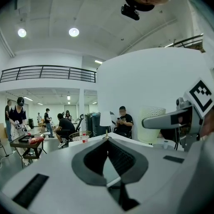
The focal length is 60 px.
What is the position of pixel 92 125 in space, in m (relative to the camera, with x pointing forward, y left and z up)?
(2.344, 0.572, -0.703)

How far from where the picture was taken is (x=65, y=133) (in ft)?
5.16

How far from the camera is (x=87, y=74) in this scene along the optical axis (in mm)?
3485

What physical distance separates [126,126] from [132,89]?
1.01 meters

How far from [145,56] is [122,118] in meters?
1.74

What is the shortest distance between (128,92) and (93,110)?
6.46 meters

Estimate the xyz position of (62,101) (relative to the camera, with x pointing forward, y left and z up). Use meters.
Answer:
(5.257, 4.282, 0.545)

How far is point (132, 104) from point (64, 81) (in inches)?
122.92

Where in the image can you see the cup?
(149, 135)

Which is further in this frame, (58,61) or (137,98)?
(58,61)

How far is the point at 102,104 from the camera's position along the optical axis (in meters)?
2.95

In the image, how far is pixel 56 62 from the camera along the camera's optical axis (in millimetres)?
2479

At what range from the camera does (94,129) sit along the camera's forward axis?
180.7 centimetres

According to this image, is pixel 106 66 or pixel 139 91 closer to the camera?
pixel 139 91

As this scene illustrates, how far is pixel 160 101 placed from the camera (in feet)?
3.49

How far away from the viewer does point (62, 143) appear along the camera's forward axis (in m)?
1.60

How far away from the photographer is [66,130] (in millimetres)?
1553

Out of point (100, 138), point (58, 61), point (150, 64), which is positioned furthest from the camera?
point (58, 61)
